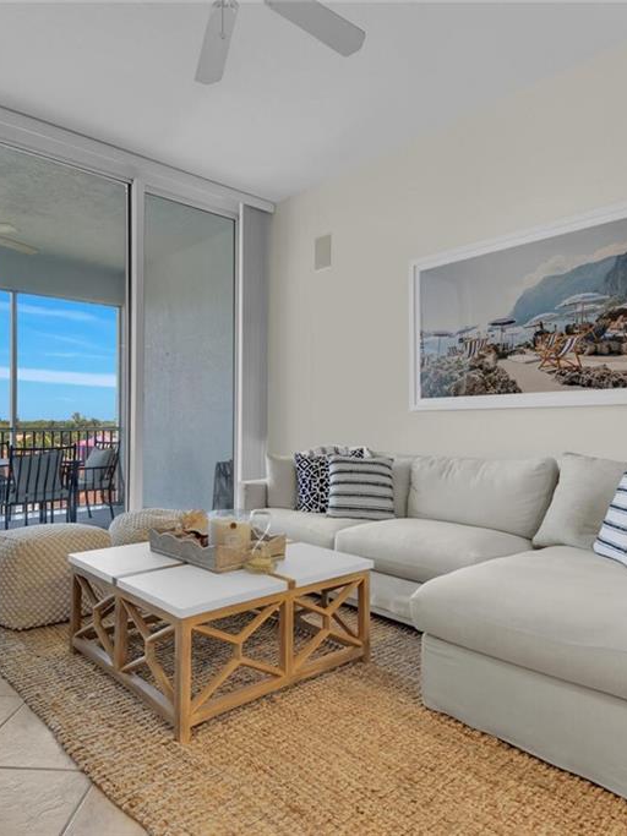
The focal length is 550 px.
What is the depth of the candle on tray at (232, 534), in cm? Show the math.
Opposite edges: (207, 532), (251, 532)
True size ≈ 17.0 cm
Size in pixels = 251 - 207 = 44 px
Distance = focal length · true size / size in pixels = 550 · 17.0 / 44 = 212.5 cm
